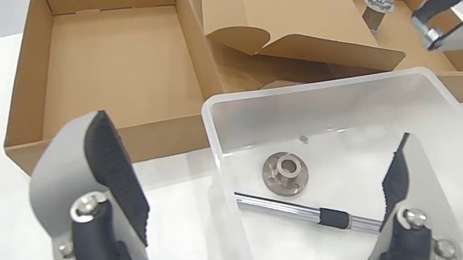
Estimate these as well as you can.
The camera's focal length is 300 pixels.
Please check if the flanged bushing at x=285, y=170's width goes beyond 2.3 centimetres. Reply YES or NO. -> YES
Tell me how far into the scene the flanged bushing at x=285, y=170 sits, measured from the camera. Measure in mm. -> 362 millimetres
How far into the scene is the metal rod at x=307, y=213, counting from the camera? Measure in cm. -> 33.5 centimetres
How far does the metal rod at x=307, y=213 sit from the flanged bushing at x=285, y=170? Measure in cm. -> 5.6 centimetres
